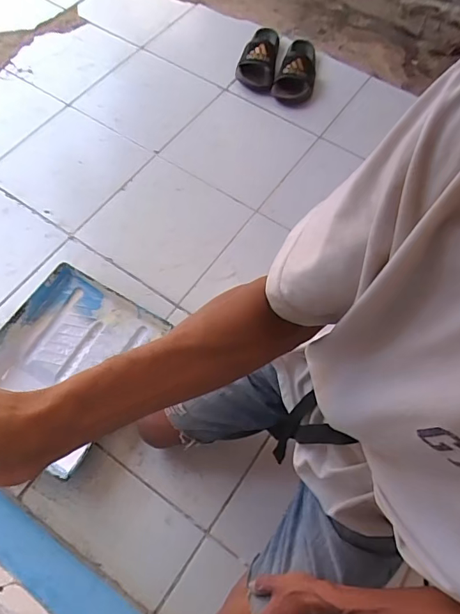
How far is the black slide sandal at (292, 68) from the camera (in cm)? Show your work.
Edges: (308, 40), (287, 105)
Physical span ≈ 19.7 cm
Apparent span = sqrt((308 - 287)^2 + (105 - 40)^2) = 68 px
Focal length ≈ 430 px
Depth = focal length * physical span / apparent span = 430 * 19.7 / 68 = 124.6 cm
